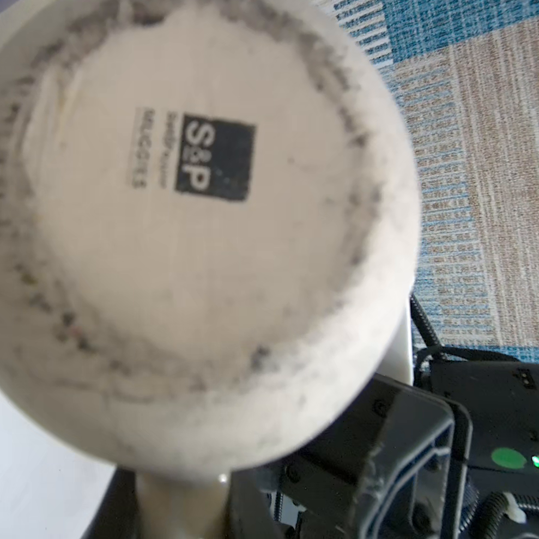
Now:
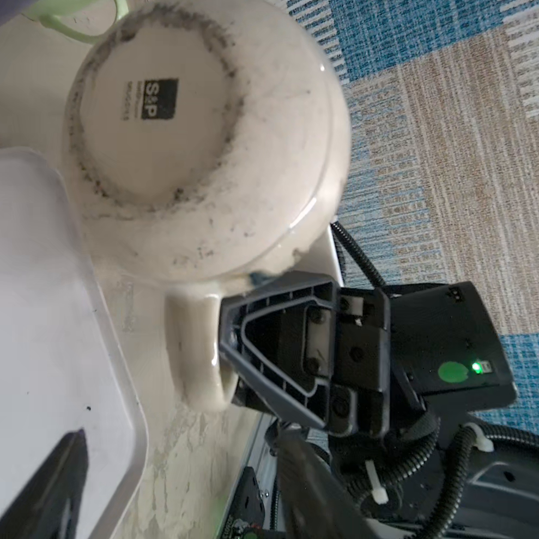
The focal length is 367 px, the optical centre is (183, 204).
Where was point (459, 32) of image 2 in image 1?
[527, 9]
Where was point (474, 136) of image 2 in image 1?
[532, 130]
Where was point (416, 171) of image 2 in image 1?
[461, 165]
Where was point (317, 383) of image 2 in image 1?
moved
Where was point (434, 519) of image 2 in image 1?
moved
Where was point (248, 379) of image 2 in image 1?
moved
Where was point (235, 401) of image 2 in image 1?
hidden
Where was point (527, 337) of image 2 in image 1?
out of view
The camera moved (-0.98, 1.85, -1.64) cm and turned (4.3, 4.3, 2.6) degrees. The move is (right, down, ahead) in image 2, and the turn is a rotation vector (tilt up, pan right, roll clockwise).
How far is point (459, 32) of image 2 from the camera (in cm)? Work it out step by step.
In image 1: (527, 9)
Lens distortion: small, but non-square pixels can throw off triangulation
Estimated depth ≈ 50.4 cm
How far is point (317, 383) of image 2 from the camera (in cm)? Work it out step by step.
In image 1: it moved, so can't triangulate
Estimated depth ≈ 16.7 cm
